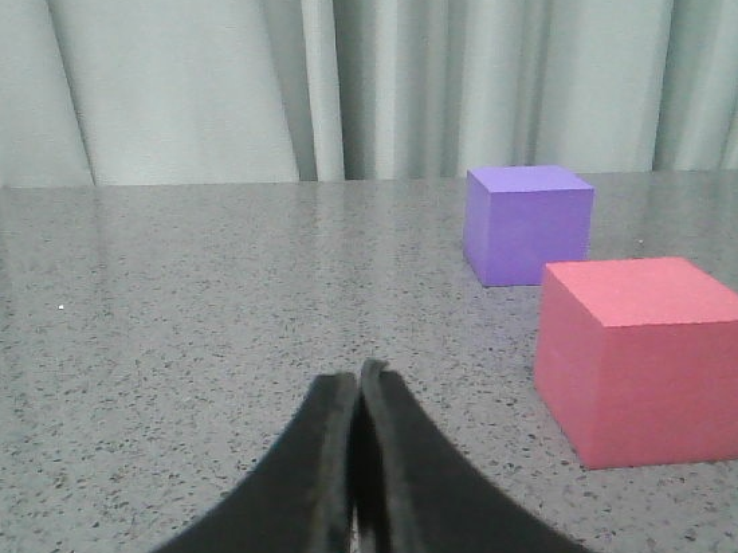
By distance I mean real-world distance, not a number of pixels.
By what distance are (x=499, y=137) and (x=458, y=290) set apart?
301 millimetres

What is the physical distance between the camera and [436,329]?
350 millimetres

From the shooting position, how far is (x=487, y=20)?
0.60 metres

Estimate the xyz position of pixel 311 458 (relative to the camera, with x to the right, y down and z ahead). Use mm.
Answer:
(-7, 24, 86)

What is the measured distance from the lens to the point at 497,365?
1.032 feet

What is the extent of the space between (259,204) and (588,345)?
0.39 m

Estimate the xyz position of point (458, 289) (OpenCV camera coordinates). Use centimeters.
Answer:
(5.4, 0.8, 39.7)

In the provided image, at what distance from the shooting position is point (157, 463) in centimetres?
25.0

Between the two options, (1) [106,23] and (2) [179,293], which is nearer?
(2) [179,293]

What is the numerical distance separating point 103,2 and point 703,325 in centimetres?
55.5

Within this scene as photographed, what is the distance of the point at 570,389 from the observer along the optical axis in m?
0.26

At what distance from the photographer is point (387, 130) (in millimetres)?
643

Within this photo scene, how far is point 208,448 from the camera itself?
258 mm

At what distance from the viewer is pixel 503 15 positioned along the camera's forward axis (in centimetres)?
60.1

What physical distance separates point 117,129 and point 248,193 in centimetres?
14.3

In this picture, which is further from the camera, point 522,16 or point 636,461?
point 522,16

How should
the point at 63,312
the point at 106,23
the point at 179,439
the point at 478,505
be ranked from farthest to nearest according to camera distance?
the point at 106,23 → the point at 63,312 → the point at 179,439 → the point at 478,505

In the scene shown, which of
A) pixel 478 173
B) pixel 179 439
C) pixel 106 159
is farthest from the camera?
pixel 106 159

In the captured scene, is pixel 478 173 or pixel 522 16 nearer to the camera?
pixel 478 173

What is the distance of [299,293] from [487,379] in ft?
0.45

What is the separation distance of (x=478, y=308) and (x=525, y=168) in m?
0.11

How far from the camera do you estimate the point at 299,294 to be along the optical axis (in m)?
0.39

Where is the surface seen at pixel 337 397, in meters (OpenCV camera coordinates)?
(-0.005, 0.020, 0.107)
